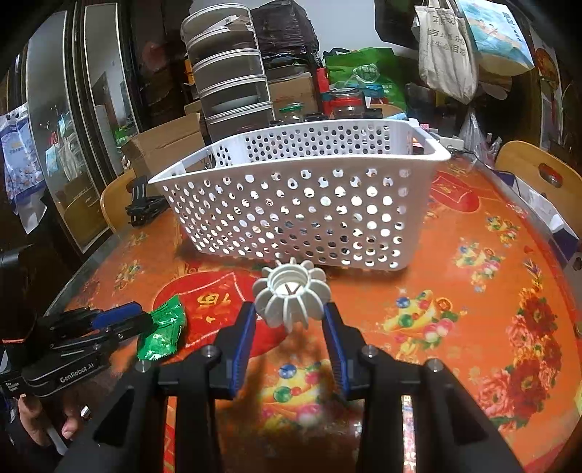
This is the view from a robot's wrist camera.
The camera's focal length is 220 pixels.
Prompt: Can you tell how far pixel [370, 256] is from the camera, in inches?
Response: About 7.6 inches.

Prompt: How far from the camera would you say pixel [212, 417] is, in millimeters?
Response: About 51 millimeters.

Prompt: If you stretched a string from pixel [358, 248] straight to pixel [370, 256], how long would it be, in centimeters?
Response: About 1.5 centimeters.

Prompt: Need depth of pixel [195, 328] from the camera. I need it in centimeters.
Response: About 20.6 centimeters.

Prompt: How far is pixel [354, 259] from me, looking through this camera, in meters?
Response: About 0.203 meters.

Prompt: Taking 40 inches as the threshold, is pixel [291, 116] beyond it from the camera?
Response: No.

